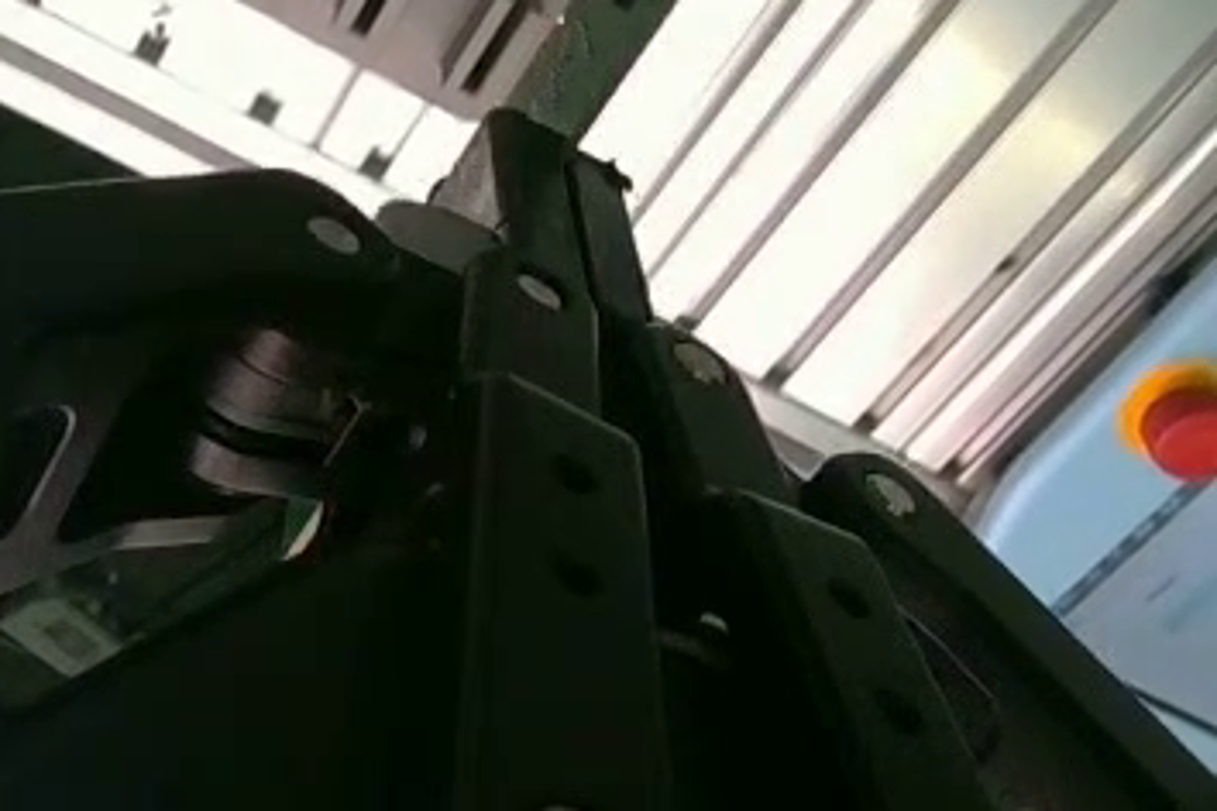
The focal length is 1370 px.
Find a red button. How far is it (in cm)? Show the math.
Location: (1191, 427)
Endpoints: (1196, 390), (1196, 479)
Apparent size = 479 − 390 = 89 px
True size ≈ 2.8 cm
Distance from the camera = focal length × true size ÷ apparent size = 1370 × 2.8 ÷ 89 = 43.1 cm
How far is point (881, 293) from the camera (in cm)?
45.7
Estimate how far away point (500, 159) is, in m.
0.158
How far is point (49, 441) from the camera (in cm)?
9.9
